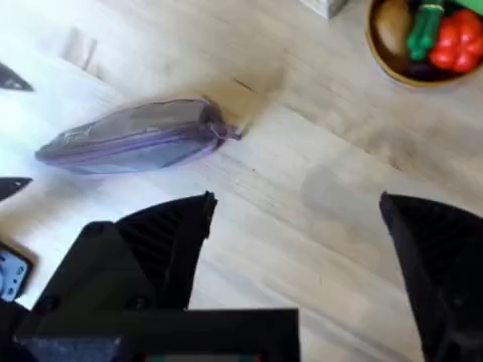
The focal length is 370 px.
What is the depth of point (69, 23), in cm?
51.0
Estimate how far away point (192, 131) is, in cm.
43.9
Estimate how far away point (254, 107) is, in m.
0.489
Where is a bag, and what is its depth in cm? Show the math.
Position in the image: (134, 136)
Opposite edges: (43, 162), (223, 119)
Apparent span = sqrt((223 - 43)^2 + (162 - 119)^2) = 185 px
Actual span ≈ 22.3 cm
Distance from the camera = focal length * actual span / apparent span = 370 * 22.3 / 185 = 44.6 cm
